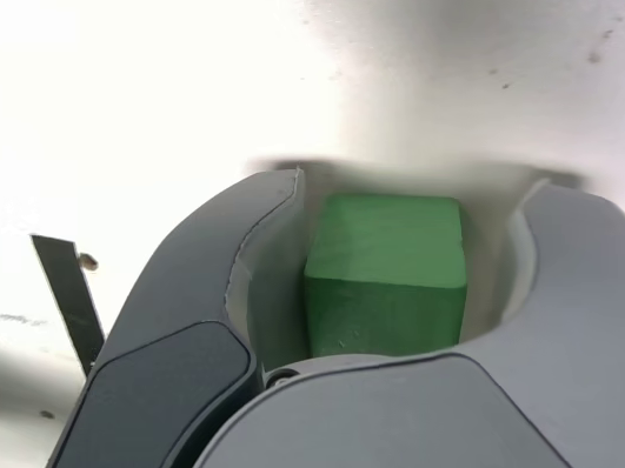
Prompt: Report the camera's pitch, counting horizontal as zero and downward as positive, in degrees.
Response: 52

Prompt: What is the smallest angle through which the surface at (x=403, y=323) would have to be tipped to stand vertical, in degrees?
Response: 85

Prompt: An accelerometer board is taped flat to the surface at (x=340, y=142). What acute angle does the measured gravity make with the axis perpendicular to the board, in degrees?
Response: 0

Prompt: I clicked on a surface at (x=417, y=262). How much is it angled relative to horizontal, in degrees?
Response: 87

